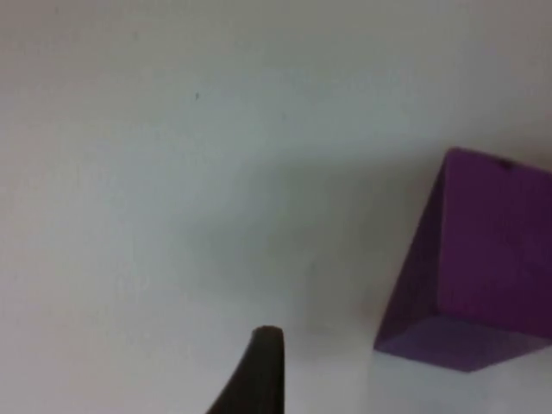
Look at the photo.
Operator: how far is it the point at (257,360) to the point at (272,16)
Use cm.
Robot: Approx. 7.9 cm
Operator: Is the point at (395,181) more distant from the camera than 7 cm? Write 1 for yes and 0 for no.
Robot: 1
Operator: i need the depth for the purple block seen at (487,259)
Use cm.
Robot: Approx. 12.0 cm
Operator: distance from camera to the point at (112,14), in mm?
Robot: Approx. 124 mm
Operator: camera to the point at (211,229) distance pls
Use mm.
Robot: Approx. 141 mm
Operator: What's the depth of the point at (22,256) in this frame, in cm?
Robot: Approx. 14.2 cm
